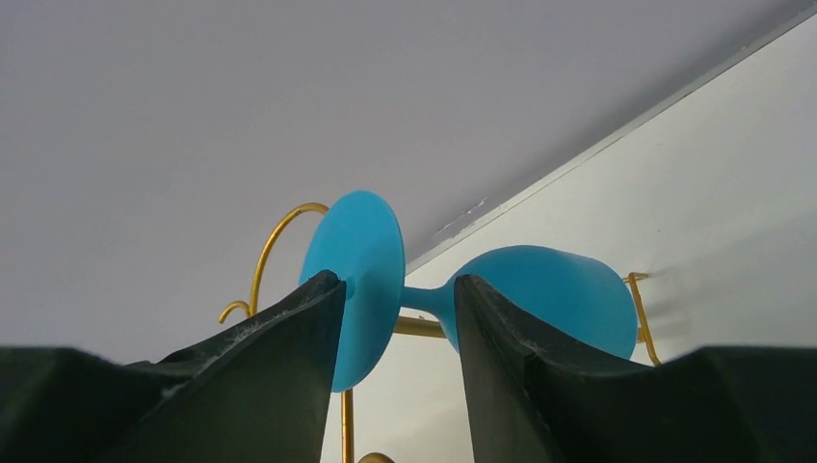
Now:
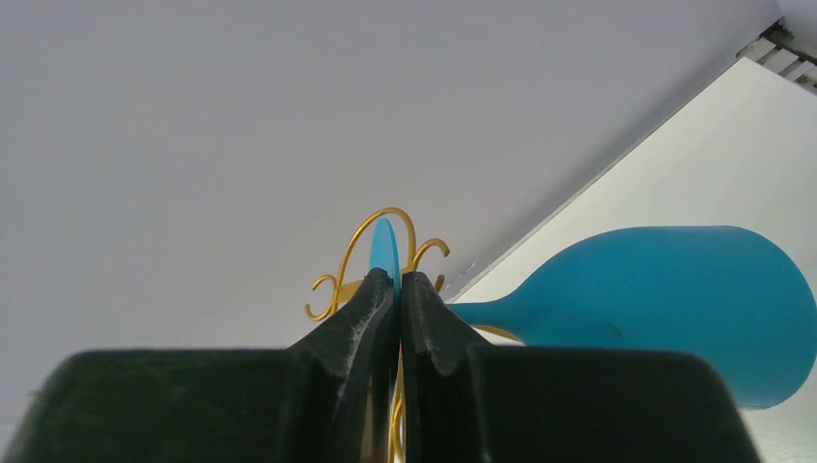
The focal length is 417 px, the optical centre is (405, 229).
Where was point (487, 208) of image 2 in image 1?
[513, 136]
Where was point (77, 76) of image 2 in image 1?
out of view
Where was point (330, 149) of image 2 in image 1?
[311, 37]
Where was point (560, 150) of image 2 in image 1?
[627, 64]
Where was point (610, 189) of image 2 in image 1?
[683, 123]
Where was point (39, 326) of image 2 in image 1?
out of view
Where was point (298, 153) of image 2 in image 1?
[259, 42]
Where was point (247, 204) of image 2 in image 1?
[183, 117]
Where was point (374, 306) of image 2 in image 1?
on the gripper
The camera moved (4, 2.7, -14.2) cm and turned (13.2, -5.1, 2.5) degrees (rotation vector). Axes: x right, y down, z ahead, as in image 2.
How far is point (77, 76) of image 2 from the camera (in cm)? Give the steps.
Same point in image 1: out of view, so can't triangulate
Estimated depth ~ 37.2 cm
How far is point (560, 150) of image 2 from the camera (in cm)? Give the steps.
Same point in image 1: (627, 64)
Lens distortion: small
Without the rotation = (627, 64) rotated by (-13.2, 5.1, -2.5) degrees = (655, 152)
Disparity in x = 655 - 560 = 95 px
Pixels from centre = 655 - 405 = 250 px
Depth = (focal length * move right - pixels from centre * move ahead) / disparity = (417 * 4 - 250 * (-14.2)) / 95 = (1668 - (-3550)) / 95 = 5218 / 95 = 54.9 cm
